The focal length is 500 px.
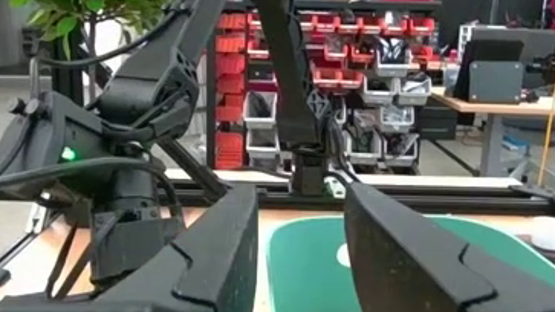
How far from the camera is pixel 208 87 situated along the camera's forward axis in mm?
2776

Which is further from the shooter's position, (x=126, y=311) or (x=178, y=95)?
(x=178, y=95)

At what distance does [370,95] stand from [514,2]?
11.253 ft

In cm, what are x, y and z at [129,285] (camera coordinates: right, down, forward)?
(-1.9, 1.6, 6.3)

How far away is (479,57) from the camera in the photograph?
225.5cm

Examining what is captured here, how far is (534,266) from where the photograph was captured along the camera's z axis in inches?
14.54

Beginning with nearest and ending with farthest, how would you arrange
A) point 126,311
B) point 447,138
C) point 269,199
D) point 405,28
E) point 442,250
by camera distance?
1. point 126,311
2. point 442,250
3. point 269,199
4. point 405,28
5. point 447,138

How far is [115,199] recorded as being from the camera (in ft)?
1.282

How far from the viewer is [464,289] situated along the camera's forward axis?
0.064 meters

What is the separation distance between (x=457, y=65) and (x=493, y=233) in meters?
2.226

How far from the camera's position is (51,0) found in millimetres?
540

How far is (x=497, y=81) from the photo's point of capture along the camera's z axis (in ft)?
7.431

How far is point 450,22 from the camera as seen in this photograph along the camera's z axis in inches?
193.91

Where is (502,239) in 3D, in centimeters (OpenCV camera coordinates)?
(17.5, 6.4, 40.0)

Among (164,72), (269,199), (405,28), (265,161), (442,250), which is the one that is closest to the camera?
(442,250)

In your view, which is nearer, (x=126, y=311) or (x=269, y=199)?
(x=126, y=311)

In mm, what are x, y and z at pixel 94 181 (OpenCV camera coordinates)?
(-142, 19, 376)

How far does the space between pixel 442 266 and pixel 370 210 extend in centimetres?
2.3

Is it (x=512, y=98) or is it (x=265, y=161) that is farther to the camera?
(x=265, y=161)

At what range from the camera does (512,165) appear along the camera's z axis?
3.478m

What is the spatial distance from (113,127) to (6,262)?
0.288 meters
